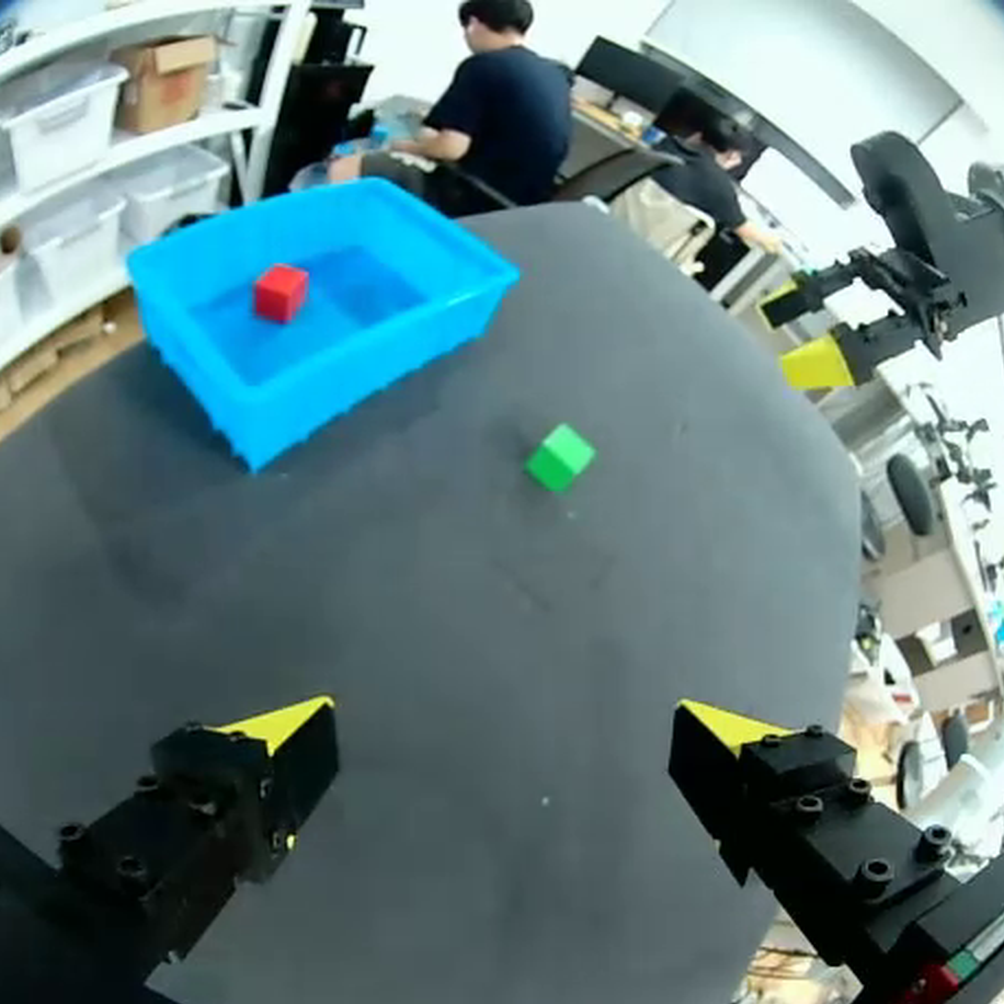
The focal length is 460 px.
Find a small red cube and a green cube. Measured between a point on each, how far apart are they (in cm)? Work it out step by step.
Small red cube: pixel (281, 286), depth ≈ 25.6 cm
Green cube: pixel (564, 454), depth ≈ 29.8 cm
Gap in the image plane ≈ 22.4 cm
Depth gap = 29.8 - 25.6 = 4.2 cm
Distance = √(gap in the image plane² + depth gap²) = √(22.4² + 4.2²) = 22.8 cm
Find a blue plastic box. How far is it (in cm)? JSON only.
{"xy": [408, 286], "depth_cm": 34.6}
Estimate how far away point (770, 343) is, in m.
2.33
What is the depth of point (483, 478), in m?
0.30
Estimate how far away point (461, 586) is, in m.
0.26
